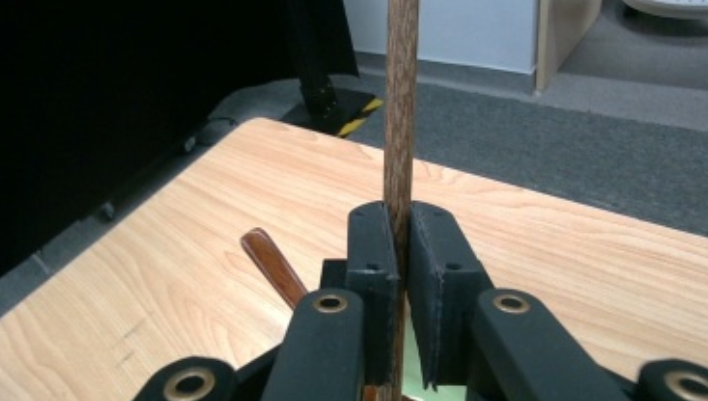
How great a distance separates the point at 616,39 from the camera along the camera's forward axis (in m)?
1.540

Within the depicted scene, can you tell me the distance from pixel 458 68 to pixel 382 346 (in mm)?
1620

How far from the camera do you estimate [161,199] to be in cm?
48.6

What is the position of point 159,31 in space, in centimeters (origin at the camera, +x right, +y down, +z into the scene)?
(-59.3, -51.5, 129.3)

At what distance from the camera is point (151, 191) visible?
153.8cm

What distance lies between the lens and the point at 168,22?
1301 millimetres

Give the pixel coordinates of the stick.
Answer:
(398, 114)

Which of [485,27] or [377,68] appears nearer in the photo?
[485,27]

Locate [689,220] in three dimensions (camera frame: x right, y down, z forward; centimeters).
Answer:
(79.3, 4.8, 96.6)

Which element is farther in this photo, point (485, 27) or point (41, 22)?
point (485, 27)

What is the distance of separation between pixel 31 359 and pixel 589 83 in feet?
5.196

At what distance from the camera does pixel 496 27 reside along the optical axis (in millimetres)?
1380

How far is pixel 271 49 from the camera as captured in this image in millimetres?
1578

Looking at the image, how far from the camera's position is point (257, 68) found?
161.2 cm

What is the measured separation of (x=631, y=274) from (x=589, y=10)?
63.41 inches

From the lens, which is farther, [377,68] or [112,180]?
[377,68]

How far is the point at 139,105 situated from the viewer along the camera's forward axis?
132.9 centimetres

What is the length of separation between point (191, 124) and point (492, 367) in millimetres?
1630
